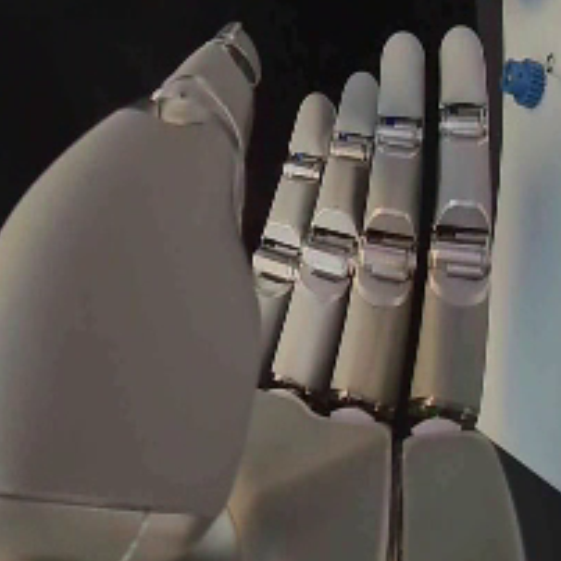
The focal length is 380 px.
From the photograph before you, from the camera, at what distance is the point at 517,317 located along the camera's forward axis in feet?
0.630

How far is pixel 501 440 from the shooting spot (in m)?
0.189

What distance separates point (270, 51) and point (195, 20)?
15.3 cm

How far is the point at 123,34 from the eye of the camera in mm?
613

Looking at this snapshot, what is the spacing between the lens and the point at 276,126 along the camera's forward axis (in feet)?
2.013

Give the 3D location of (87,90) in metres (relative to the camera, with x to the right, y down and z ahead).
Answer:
(-0.364, -0.284, 0.612)

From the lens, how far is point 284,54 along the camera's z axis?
614 mm

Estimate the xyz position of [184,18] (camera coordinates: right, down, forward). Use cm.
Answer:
(-17.0, -39.1, 61.5)

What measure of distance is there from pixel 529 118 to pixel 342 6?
0.529 m

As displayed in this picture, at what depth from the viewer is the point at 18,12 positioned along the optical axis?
0.610 metres

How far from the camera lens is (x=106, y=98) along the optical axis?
0.612 metres

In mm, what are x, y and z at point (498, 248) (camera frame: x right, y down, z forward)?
(129, -9, 209)

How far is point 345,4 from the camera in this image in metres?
0.613

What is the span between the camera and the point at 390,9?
2.005ft
